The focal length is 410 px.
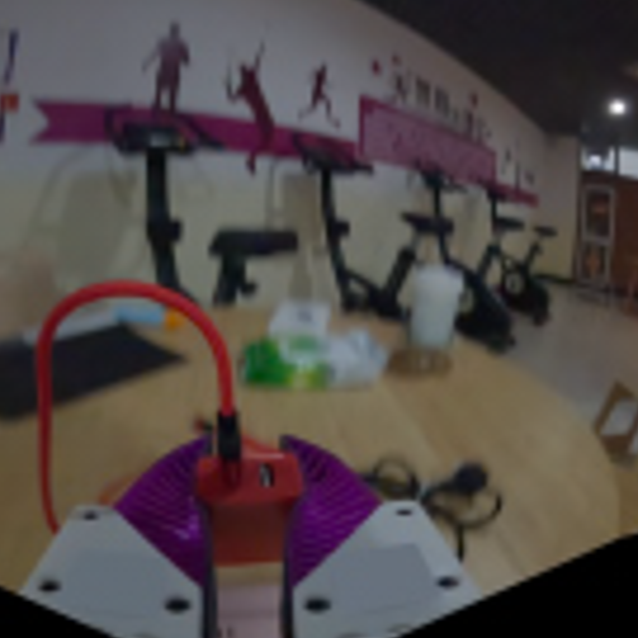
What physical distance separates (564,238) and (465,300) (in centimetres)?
459.9

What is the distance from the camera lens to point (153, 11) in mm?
1582

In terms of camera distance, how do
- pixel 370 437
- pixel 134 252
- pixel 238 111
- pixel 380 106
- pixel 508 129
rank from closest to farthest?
pixel 370 437 → pixel 134 252 → pixel 238 111 → pixel 380 106 → pixel 508 129

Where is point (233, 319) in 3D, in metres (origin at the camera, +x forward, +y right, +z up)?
(0.857, -0.177, -0.001)

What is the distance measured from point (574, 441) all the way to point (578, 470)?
72 mm

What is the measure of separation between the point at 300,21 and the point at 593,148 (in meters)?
6.18

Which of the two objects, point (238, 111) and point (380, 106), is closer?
point (238, 111)

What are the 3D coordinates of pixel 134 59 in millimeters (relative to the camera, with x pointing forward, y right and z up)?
(1618, -885, 1300)

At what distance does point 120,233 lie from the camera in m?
1.88

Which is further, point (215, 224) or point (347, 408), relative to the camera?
point (215, 224)

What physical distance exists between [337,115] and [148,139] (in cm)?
161.6

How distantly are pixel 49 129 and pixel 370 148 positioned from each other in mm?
2249

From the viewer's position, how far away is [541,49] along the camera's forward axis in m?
2.86

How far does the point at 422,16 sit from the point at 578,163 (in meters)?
4.93

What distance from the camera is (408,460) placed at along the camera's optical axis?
42.5 cm

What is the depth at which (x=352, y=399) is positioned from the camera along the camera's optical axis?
559 mm

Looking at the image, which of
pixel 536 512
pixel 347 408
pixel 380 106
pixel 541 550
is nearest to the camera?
pixel 541 550

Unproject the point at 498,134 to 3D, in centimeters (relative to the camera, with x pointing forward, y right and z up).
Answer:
(451.3, 236.9, 223.5)

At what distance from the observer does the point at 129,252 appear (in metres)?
1.95

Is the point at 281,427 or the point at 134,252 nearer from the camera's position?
the point at 281,427

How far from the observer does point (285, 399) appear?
0.54 meters

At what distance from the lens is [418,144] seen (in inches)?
131.33

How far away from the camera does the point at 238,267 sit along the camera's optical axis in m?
1.34
